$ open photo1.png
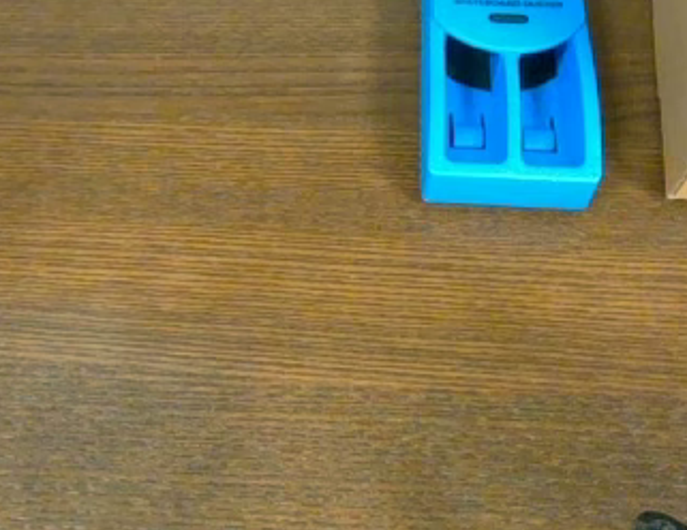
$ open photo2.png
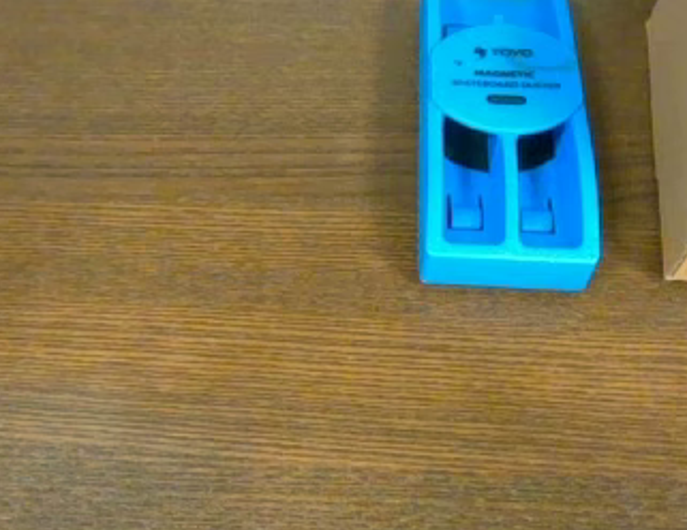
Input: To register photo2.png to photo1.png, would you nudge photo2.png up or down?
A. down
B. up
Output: B
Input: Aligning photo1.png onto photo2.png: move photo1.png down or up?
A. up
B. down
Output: B
